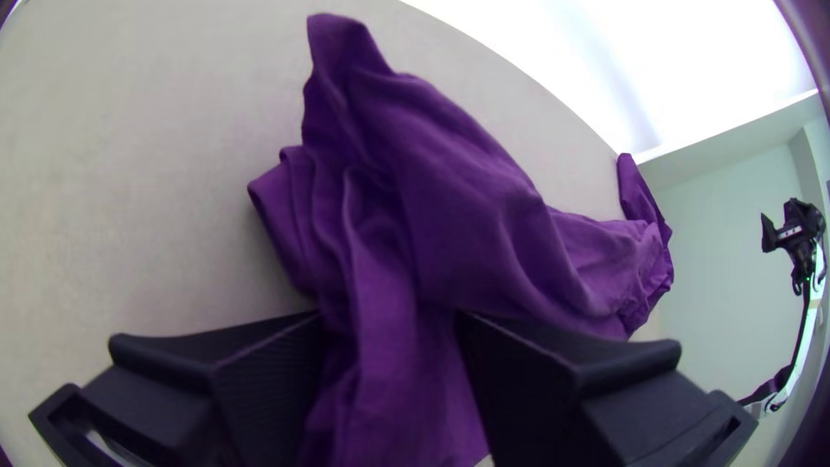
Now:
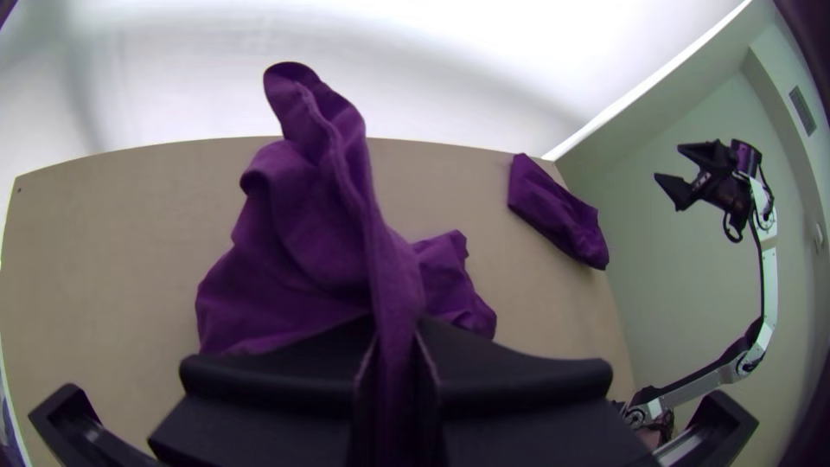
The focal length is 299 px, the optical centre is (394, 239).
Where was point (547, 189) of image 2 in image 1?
[647, 197]
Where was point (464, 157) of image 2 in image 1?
[592, 138]
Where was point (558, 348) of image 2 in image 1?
hidden
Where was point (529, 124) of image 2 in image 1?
[622, 127]
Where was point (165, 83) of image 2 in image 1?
out of view
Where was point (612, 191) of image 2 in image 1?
hidden
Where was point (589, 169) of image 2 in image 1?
hidden
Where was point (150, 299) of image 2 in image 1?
[215, 196]
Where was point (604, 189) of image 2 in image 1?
hidden
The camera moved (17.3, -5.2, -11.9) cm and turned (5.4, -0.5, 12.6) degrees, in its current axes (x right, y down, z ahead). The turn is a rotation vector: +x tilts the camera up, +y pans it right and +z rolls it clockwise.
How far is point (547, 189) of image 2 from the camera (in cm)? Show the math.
Same point in image 1: (647, 197)
Lens distortion: too large to triangulate
Estimated depth ≈ 58.5 cm
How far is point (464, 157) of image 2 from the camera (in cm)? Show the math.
Same point in image 1: (592, 138)
Lens distortion: too large to triangulate
Estimated depth ≈ 55.3 cm
